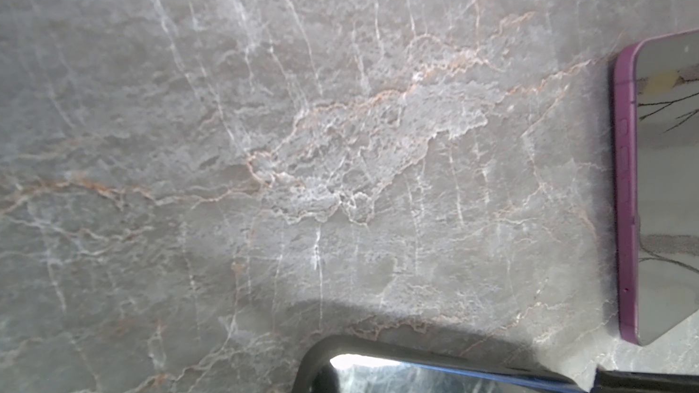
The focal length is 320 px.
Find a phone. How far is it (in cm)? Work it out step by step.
Pixel: (664, 72)
Edge pixels: (664, 35), (664, 332)
Span in pixels = 332 − 35 = 297 px
Actual span ≈ 14.6 cm
Distance from the camera = focal length × actual span / span in pixels = 320 × 14.6 / 297 = 15.7 cm
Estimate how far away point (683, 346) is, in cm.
20.4
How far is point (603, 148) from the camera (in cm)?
15.5
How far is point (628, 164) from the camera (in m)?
0.153
